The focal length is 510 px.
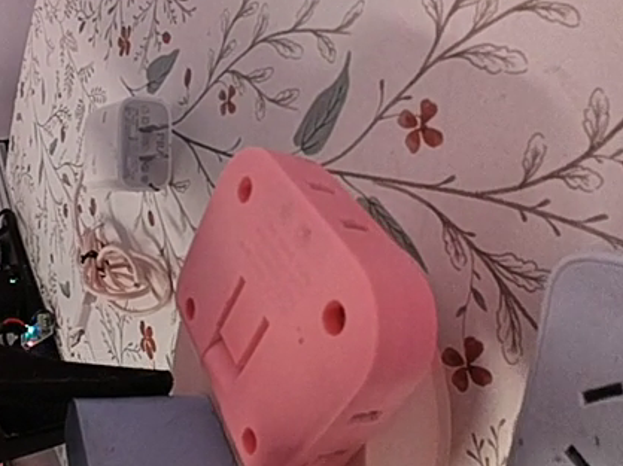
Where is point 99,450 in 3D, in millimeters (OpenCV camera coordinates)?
(-53, 55, 113)

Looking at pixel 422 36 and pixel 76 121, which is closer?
pixel 422 36

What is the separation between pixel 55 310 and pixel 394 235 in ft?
1.087

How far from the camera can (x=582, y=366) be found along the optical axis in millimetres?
77

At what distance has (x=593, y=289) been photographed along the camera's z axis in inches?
3.00

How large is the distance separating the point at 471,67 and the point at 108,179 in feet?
0.522

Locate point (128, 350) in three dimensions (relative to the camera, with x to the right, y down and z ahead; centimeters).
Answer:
(-10.2, 6.6, 26.8)

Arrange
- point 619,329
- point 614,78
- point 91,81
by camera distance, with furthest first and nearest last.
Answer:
1. point 91,81
2. point 614,78
3. point 619,329

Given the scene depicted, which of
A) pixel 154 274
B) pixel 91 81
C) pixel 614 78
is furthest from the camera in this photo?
pixel 91 81

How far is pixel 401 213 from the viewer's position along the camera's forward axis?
0.137 metres

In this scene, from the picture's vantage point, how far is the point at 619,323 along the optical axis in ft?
0.239

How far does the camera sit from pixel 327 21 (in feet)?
0.495

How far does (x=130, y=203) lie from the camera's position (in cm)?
25.5

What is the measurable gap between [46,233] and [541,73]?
37.8 cm

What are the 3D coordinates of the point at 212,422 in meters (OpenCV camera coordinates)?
(-0.028, 0.055, 0.139)

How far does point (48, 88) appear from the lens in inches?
14.22

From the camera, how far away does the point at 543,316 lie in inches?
3.28

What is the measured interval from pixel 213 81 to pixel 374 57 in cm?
8.1

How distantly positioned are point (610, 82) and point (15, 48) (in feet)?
1.869

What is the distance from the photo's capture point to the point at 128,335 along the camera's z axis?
0.876ft

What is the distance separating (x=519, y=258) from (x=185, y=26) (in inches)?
6.76
